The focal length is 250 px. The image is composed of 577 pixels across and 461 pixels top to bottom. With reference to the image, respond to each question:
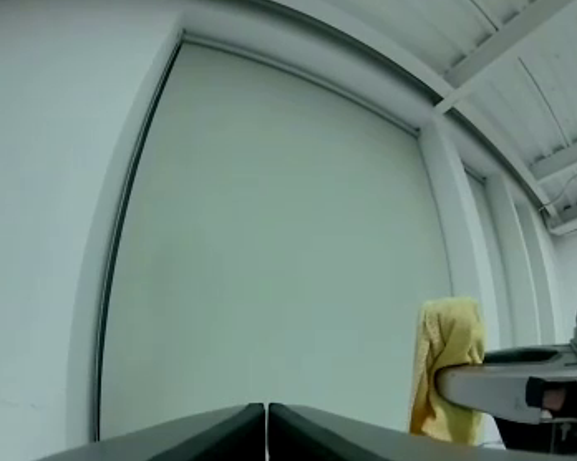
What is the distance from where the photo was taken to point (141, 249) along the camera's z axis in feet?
2.167

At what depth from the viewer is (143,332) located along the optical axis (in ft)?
1.863

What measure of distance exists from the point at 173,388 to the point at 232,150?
847 mm

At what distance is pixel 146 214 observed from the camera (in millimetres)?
709

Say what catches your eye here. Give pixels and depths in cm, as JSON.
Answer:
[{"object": "cloth", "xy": [448, 332], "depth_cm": 15.8}]

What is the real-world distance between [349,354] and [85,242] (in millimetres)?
878

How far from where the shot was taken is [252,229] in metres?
0.850

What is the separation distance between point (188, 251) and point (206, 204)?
0.176 m

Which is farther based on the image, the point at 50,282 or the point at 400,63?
the point at 400,63

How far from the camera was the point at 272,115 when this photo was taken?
1138mm

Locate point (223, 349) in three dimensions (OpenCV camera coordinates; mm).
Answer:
(-186, 337, 644)

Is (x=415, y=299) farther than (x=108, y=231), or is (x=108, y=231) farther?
(x=415, y=299)

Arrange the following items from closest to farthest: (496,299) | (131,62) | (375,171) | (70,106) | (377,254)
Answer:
(70,106) → (131,62) → (377,254) → (375,171) → (496,299)

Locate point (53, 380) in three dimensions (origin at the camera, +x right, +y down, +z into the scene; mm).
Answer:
(-465, 278, 313)

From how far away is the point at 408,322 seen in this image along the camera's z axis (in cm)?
102.9

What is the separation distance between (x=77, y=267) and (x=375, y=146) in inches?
58.69

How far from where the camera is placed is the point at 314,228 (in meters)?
0.974

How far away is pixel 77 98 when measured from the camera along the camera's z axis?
0.585 m
